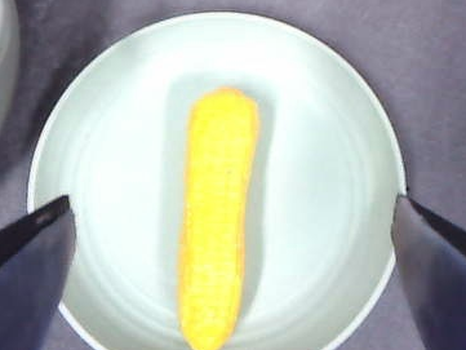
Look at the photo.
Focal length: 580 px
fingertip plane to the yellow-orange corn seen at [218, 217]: 13.3 centimeters
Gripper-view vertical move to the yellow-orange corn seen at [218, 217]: down
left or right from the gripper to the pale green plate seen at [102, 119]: left
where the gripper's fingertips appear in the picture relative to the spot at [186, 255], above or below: above
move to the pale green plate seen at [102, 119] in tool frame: left 7.6 centimeters; down 6.1 centimeters; forward 19.4 centimeters
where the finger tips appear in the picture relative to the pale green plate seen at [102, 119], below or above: below
